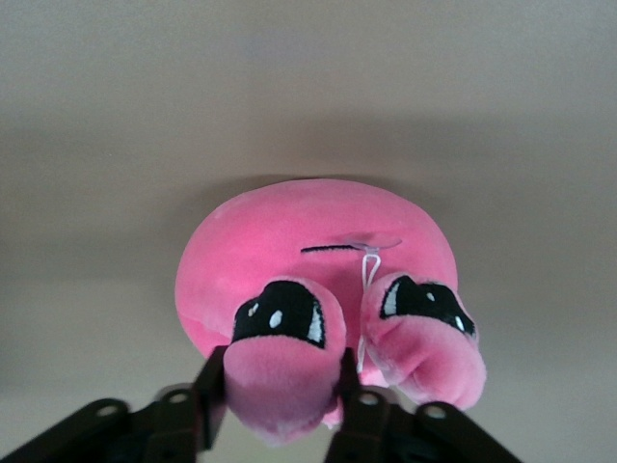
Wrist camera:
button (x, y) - can't see any button
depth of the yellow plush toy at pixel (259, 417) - not in this picture
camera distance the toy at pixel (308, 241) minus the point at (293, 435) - 2.5 inches
